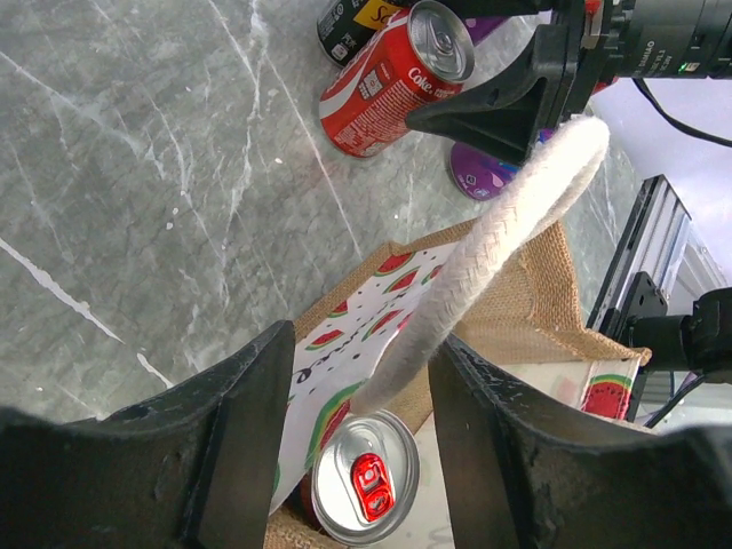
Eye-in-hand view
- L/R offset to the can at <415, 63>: Right: 0.027 m
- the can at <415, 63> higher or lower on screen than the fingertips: Higher
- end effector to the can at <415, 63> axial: 0.187 m
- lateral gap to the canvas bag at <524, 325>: Right: 0.094 m
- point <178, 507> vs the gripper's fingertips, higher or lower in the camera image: Lower
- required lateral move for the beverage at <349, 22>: Left
